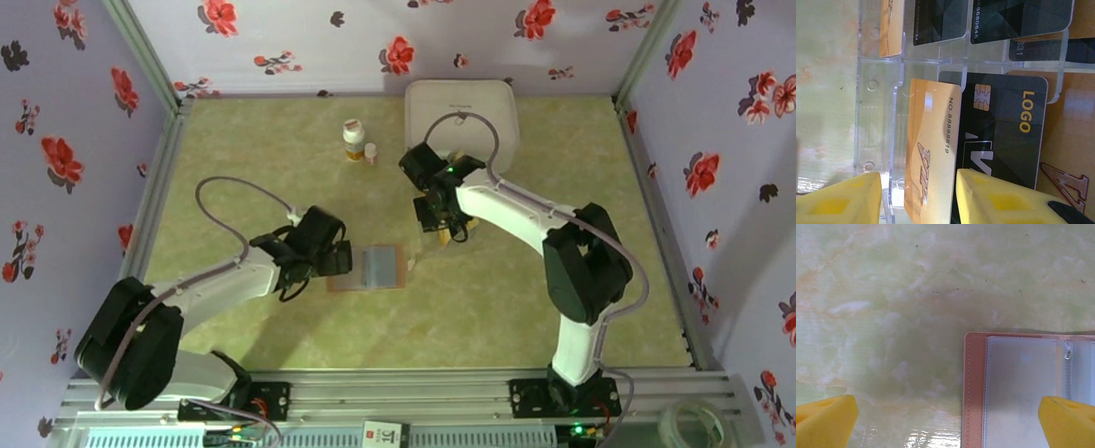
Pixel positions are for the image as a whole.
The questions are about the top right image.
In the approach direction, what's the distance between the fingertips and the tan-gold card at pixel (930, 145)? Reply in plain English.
The tan-gold card at pixel (930, 145) is 23 mm ahead.
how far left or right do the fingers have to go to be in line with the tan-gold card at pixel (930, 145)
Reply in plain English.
It's 6 mm to the right.
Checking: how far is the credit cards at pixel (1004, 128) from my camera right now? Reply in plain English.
87 mm, roughly.
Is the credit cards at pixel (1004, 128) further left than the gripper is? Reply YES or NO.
NO
